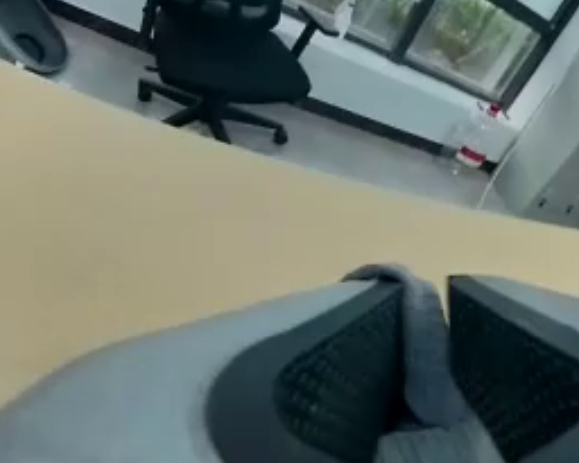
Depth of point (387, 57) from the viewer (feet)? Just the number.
5.7
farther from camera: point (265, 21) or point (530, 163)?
point (530, 163)
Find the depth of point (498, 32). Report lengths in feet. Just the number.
5.1
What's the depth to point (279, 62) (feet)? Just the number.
3.7
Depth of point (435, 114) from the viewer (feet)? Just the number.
5.7
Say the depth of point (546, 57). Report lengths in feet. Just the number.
5.0
